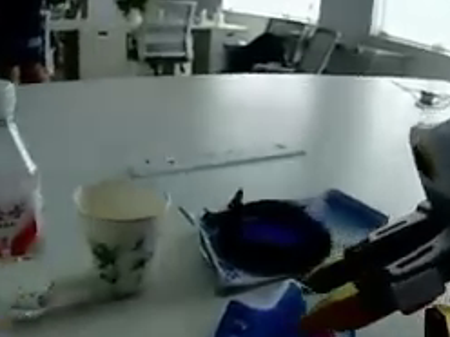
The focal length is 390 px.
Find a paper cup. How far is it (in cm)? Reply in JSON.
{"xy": [122, 250], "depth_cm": 27.5}
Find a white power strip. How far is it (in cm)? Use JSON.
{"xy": [149, 167], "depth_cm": 53.0}
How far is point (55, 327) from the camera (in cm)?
25.7
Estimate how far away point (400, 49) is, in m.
2.408
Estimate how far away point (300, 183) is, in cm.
51.4
